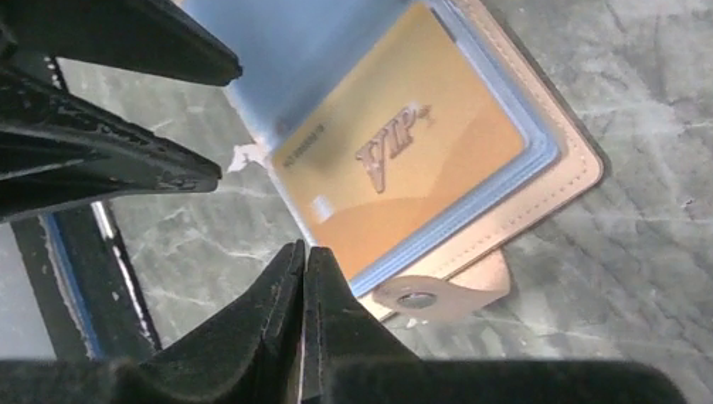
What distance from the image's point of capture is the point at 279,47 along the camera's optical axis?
0.22 m

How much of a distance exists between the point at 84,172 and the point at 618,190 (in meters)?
0.15

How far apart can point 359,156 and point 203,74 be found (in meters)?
0.06

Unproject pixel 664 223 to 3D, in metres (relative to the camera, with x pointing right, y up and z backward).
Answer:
(0.078, -0.005, -0.160)

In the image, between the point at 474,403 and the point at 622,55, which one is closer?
the point at 474,403

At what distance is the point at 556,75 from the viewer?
0.555ft

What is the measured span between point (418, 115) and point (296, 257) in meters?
0.07

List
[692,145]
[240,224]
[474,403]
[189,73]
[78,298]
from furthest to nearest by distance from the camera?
1. [78,298]
2. [240,224]
3. [189,73]
4. [692,145]
5. [474,403]

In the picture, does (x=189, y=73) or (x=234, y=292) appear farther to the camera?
(x=234, y=292)

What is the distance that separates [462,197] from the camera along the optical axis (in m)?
0.18

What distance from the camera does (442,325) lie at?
0.21 meters

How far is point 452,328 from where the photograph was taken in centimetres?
20.6

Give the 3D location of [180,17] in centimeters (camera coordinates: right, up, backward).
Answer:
(-5.4, 5.6, -18.2)

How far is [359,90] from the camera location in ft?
0.66

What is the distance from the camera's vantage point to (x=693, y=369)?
16.3 cm

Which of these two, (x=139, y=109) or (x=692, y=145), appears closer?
(x=692, y=145)

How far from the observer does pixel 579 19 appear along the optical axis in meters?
0.16

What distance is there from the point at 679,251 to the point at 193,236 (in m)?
0.20

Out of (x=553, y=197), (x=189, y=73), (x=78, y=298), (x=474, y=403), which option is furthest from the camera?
(x=78, y=298)

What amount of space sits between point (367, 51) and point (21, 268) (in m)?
0.33

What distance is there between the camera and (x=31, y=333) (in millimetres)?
421

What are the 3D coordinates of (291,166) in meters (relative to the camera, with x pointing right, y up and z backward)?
(-0.024, 0.013, -0.225)

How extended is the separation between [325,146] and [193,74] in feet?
0.17
